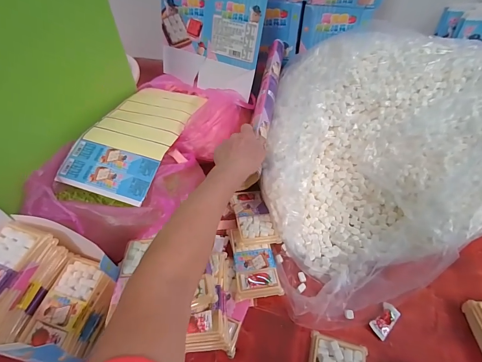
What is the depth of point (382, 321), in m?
0.445
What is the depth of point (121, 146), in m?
0.580
